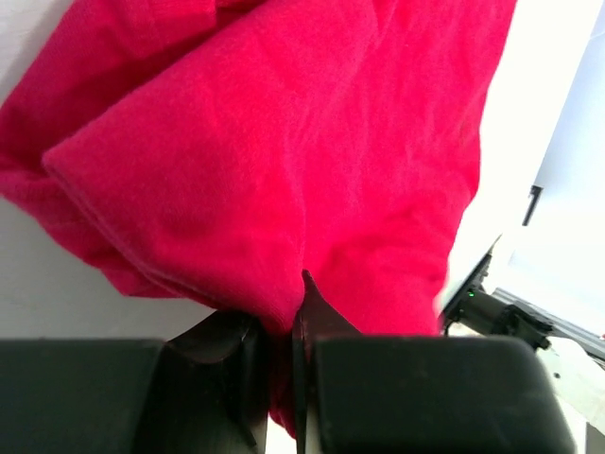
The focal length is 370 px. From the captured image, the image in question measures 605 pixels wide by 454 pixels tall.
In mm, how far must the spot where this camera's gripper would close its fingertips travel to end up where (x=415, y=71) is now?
123

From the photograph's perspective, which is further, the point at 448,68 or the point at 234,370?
the point at 448,68

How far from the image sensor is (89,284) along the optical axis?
0.113m

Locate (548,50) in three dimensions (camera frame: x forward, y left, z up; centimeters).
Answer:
(38.5, -26.4, 19.2)

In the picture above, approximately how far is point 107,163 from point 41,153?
0.019 m

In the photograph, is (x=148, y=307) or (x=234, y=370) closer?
(x=234, y=370)

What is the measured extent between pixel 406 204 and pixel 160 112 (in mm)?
163

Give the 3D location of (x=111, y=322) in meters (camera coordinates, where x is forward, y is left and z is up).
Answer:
(0.124, 0.064, -0.030)

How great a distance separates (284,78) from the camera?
0.362 ft

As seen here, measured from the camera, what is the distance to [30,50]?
3.10 inches

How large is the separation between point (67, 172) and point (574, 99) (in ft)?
2.458

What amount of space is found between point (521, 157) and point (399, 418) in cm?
57.5

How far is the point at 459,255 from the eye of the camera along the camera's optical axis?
18.73 inches

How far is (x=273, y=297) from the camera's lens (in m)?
0.096

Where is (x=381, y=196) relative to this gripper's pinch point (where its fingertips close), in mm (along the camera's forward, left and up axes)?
(49, -50, 37)

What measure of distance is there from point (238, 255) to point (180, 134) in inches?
1.33

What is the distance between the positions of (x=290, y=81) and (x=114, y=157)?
0.057 metres

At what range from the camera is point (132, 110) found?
84mm

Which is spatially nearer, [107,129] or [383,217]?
[107,129]

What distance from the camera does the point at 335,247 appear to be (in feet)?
0.595

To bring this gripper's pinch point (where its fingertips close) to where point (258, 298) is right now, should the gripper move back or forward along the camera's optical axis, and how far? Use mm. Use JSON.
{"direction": "back", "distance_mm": 55}

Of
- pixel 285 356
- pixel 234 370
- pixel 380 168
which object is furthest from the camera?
pixel 380 168

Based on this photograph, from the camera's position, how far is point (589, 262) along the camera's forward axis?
73.0cm

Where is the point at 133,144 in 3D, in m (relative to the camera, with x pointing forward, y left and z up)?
(0.084, 0.038, 0.020)

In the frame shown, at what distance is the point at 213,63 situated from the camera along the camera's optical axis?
9.4 centimetres

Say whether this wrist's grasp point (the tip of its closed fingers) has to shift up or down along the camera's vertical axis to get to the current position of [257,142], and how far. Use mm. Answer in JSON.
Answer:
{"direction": "up", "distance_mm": 43}

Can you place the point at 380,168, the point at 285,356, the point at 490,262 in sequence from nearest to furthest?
1. the point at 285,356
2. the point at 380,168
3. the point at 490,262
